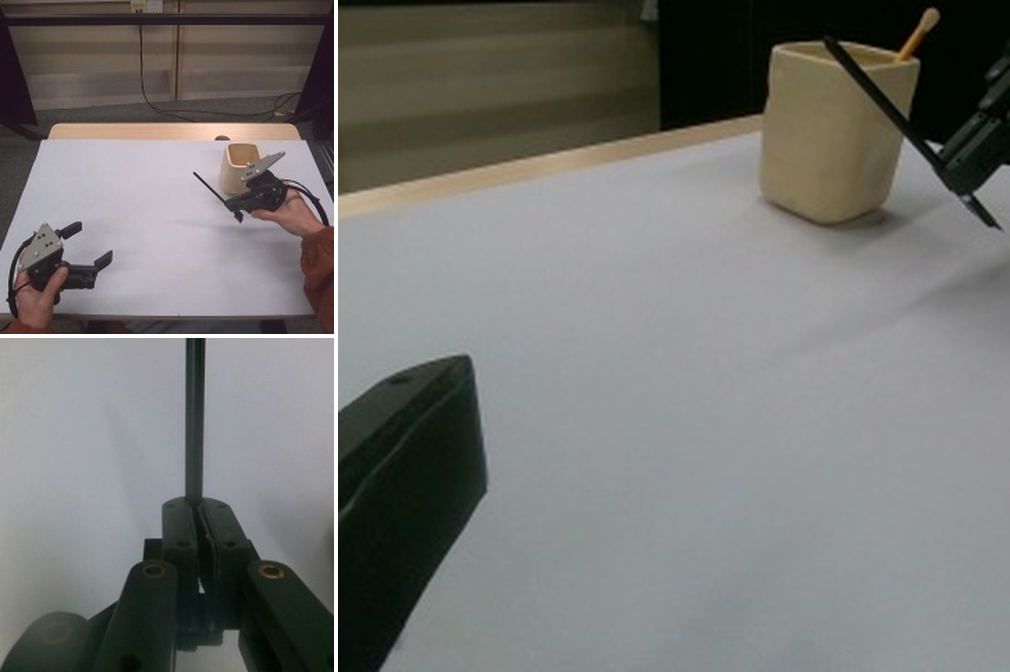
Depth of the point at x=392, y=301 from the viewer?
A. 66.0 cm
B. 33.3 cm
B.
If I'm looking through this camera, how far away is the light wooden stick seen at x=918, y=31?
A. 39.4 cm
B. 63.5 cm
A.
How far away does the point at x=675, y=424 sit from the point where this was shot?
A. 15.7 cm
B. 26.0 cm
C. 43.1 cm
B.
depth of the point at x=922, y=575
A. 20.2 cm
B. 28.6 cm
A.
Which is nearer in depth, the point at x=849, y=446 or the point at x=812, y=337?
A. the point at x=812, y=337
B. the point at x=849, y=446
B.
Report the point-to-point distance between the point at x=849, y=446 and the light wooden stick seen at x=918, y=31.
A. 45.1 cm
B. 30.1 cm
B.
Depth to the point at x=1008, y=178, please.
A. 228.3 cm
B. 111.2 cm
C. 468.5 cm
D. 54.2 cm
D.
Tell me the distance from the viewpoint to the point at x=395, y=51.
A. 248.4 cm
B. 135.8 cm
B.
